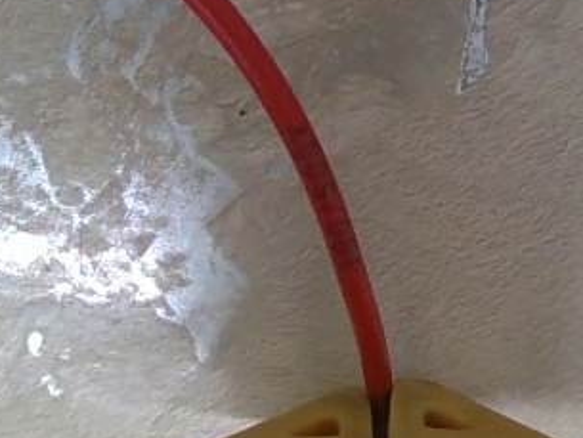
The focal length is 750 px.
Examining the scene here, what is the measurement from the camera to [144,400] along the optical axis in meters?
0.103

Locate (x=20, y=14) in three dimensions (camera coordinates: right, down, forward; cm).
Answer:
(-2.9, -2.2, 8.2)

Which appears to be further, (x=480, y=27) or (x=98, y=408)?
(x=98, y=408)

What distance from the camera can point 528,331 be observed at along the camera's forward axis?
9.4 centimetres

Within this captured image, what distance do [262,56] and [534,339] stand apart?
49 mm

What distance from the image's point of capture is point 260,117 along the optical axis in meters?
0.085

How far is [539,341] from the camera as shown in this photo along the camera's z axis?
3.72 inches

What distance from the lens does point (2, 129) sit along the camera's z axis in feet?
0.289

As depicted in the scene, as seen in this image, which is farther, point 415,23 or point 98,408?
point 98,408

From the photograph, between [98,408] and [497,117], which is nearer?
[497,117]

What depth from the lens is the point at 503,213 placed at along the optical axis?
87 millimetres

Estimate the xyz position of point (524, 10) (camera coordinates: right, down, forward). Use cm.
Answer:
(2.5, -2.2, 7.7)

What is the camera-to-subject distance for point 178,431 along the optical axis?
0.105 metres

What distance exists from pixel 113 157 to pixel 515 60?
4.7 centimetres

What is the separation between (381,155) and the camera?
0.085m

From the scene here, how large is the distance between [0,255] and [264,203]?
0.033 m

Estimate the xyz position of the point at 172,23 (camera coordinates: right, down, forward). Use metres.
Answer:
(-0.013, -0.021, 0.081)

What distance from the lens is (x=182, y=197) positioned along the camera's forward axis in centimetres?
9.0

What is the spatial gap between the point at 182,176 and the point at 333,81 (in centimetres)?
2.1

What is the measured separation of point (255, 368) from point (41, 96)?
1.66 inches

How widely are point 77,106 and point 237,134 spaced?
1.8 centimetres
